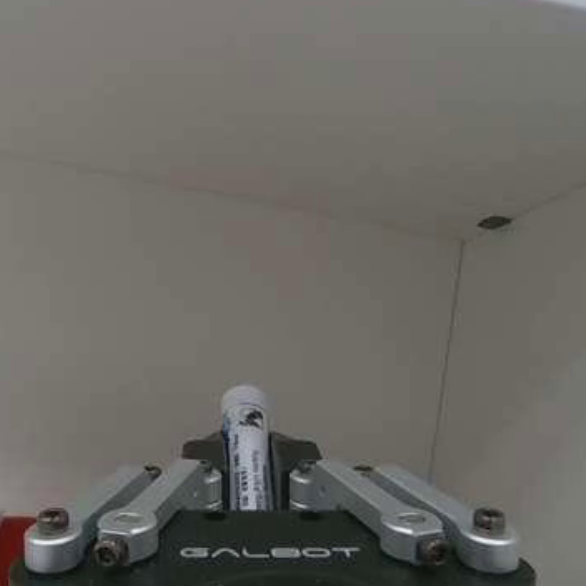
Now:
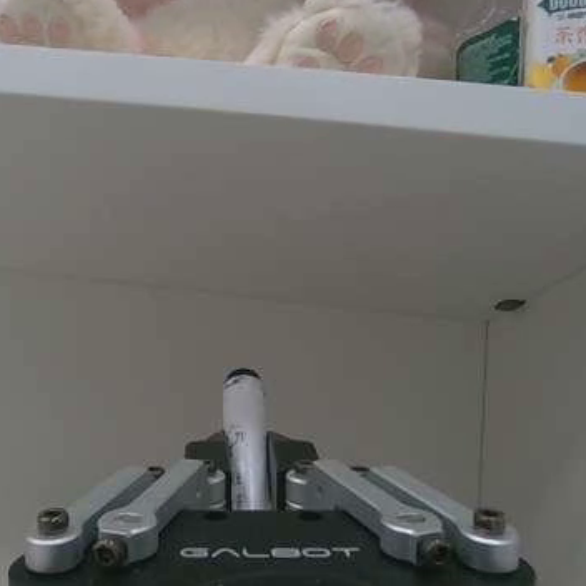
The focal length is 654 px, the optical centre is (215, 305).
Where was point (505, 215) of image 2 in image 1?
[531, 112]
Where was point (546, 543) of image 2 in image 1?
[510, 456]
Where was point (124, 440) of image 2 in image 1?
[81, 333]
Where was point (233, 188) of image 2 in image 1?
[247, 51]
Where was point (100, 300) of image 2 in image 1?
[64, 183]
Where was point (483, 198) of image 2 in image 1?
[516, 88]
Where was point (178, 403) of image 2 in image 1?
[142, 299]
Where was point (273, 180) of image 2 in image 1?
[295, 43]
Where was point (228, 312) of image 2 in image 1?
[201, 208]
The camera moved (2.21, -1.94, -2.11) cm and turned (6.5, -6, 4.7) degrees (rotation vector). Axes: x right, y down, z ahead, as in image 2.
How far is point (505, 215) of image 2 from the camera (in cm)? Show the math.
Same point in image 1: (531, 112)
Lens distortion: small
Corrected for the turn = (531, 112) rotated by (-6.5, 6, -4.7) degrees = (594, 153)
Parallax in x = 594 - 505 = 89 px
Pixels from centre = 594 - 215 = 379 px
Depth = (focal length · move right - pixels from centre · move ahead) / parallax = (654 · 2.21 - 379 · (-2.11)) / 89 = (1445.34 - (-799.69)) / 89 = 2245.03 / 89 = 25.2 cm
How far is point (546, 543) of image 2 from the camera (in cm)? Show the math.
Same point in image 1: (510, 456)
Lens distortion: small
Corrected for the turn = (510, 456) rotated by (-6.5, 6, -4.7) degrees = (624, 518)
Parallax in x = 624 - 546 = 78 px
Pixels from centre = 624 - 215 = 409 px
Depth = (focal length · move right - pixels from centre · move ahead) / parallax = (654 · 2.21 - 409 · (-2.11)) / 78 = (1445.34 - (-862.99)) / 78 = 2308.33 / 78 = 29.6 cm
